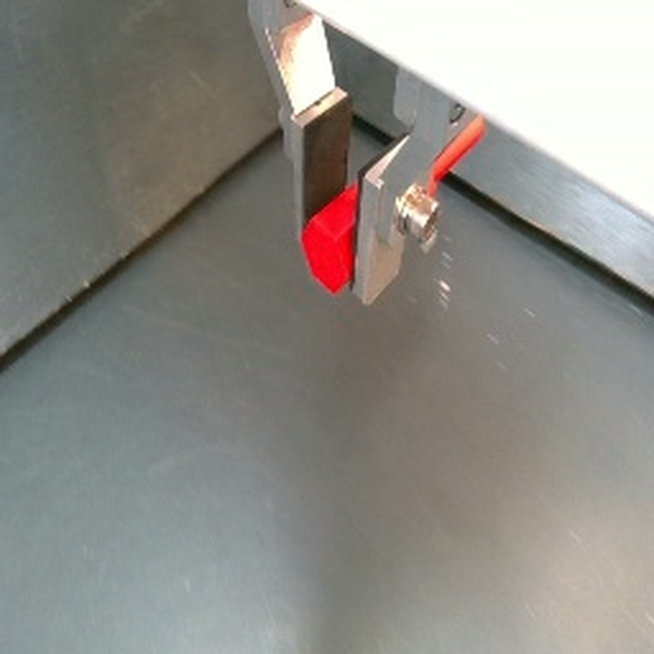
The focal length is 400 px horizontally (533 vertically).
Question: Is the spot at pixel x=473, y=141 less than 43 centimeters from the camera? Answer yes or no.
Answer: Yes.

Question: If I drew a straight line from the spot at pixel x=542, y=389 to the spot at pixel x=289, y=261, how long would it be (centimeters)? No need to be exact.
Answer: 14 centimeters.

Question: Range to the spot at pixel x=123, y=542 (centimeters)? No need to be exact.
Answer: 15 centimeters.

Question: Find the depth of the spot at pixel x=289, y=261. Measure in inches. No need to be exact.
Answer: 9 inches.

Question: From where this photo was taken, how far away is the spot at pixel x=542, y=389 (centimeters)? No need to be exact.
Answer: 19 centimeters.

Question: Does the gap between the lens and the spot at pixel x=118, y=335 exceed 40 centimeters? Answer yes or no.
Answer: No.

